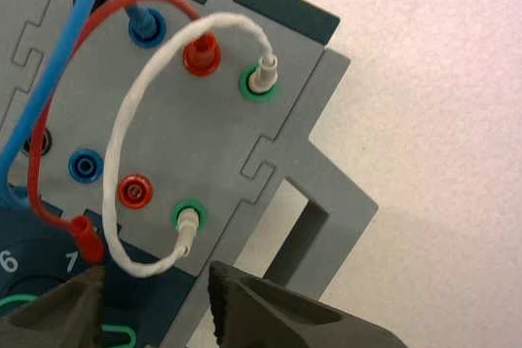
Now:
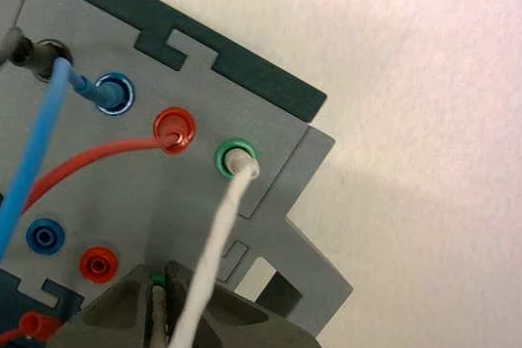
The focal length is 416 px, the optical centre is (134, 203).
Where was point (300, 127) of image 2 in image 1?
[317, 49]
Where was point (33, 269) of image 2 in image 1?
[74, 198]
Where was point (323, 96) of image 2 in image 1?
[337, 19]
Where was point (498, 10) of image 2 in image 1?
out of view
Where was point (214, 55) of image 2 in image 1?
out of view
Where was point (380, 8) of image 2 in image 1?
out of view
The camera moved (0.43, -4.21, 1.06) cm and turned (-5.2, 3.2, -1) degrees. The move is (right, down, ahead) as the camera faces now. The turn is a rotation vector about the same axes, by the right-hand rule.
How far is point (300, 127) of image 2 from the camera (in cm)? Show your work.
Match in image 1: (317, 49)
Lens distortion: small
Without the rotation = (317, 49) rotated by (5.2, -3.2, 1) degrees = (299, 12)
Disparity in y = 12 - 127 = -115 px
Pixels from centre = 12 - 203 = -191 px
Depth = (focal length * move down - pixels from centre * move ahead) / disparity = (416 * (-4.21) - (-191) * 1.06) / (-115) = (-1751.36 - (-202.46)) / (-115) = -1548.9 / (-115) = 13.5 cm
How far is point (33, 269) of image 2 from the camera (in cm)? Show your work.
Match in image 1: (74, 198)
Lens distortion: small
Without the rotation = (74, 198) rotated by (5.2, -3.2, 1) degrees = (50, 159)
Disparity in y = 159 - 269 = -110 px
Pixels from centre = 159 - 203 = -44 px
Depth = (focal length * move down - pixels from centre * move ahead) / disparity = (416 * (-4.21) - (-44) * 1.06) / (-110) = (-1751.36 - (-46.64)) / (-110) = -1704.72 / (-110) = 15.5 cm
